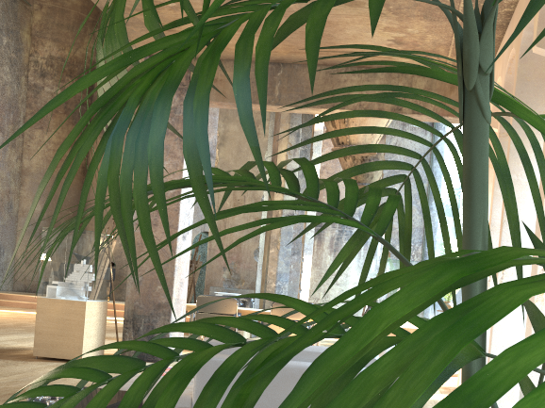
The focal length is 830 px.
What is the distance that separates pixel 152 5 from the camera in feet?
2.35

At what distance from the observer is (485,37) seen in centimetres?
70

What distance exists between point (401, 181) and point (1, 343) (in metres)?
11.0

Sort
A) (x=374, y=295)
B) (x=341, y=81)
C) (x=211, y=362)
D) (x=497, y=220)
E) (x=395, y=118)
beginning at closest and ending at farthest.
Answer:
(x=374, y=295)
(x=395, y=118)
(x=211, y=362)
(x=497, y=220)
(x=341, y=81)

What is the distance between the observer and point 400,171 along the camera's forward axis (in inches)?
657

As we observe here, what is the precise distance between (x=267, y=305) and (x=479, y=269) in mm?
16262

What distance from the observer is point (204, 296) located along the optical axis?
492 inches

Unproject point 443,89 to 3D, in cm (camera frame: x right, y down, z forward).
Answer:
(208, -138, 1028)

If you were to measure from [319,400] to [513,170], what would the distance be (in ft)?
23.3

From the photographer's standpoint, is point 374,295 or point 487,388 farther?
point 374,295

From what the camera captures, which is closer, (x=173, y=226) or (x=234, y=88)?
(x=234, y=88)

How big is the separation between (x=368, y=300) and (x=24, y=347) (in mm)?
11299

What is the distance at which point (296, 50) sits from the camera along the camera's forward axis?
10.0m

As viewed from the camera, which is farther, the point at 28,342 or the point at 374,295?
the point at 28,342

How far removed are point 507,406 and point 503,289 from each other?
7152 mm

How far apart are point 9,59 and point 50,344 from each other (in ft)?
54.7

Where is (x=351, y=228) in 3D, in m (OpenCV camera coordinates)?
(2.25, 0.71, 23.70)

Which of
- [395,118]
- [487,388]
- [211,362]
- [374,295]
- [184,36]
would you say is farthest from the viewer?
[211,362]

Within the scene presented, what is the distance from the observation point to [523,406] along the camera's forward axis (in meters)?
0.29

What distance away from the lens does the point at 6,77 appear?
24.4m

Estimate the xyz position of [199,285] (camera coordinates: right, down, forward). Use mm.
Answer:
(-2194, 2444, 24957)

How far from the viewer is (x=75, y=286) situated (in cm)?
2412

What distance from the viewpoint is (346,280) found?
2356 centimetres
